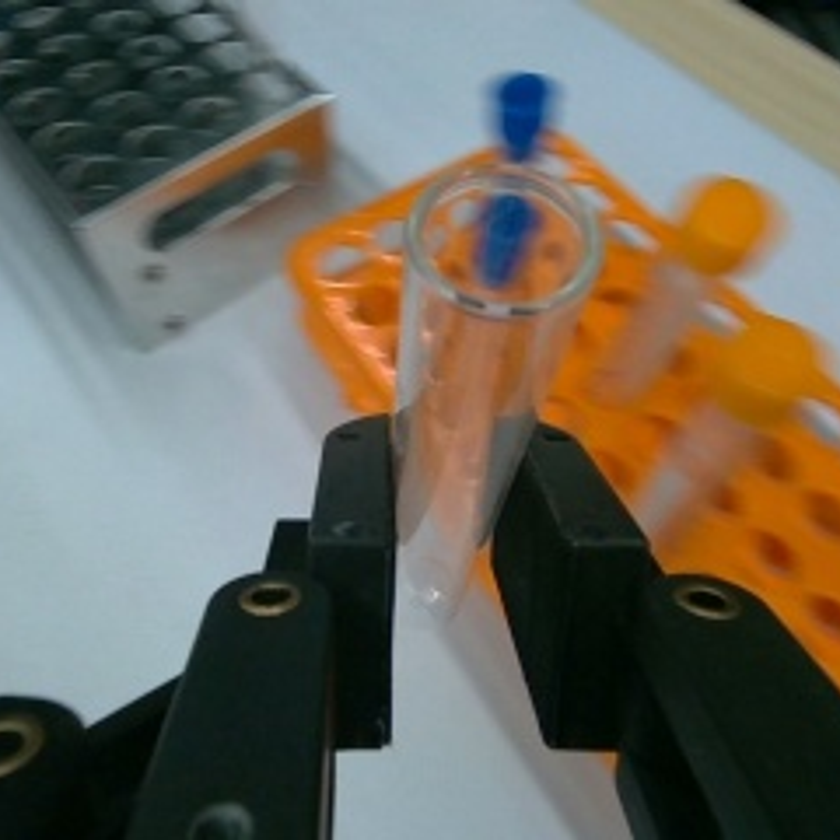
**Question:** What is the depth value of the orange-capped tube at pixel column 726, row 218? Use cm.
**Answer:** 16.3 centimetres

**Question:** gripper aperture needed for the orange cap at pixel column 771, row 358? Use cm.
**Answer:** 2.0 centimetres

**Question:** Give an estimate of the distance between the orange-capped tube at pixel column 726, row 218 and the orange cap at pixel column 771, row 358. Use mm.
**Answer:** 37 millimetres

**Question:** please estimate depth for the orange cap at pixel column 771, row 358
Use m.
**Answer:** 0.144 metres

